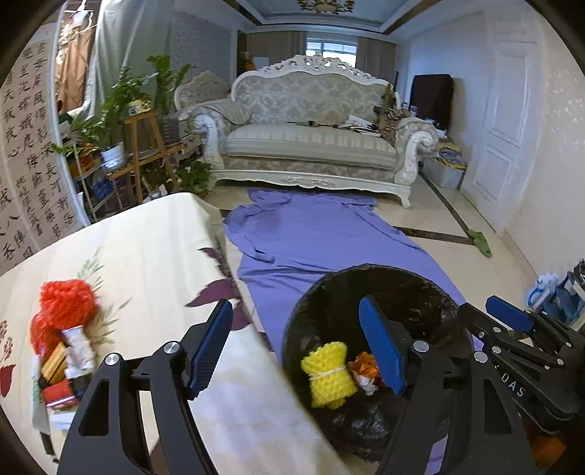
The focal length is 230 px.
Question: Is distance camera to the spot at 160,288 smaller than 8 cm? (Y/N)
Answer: N

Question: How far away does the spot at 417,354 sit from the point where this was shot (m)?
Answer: 0.067

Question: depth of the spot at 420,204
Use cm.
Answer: 171.6

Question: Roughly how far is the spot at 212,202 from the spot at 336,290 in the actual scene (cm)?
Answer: 147.6

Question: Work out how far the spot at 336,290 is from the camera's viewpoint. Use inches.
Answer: 12.8

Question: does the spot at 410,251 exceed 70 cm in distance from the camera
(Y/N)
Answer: Y

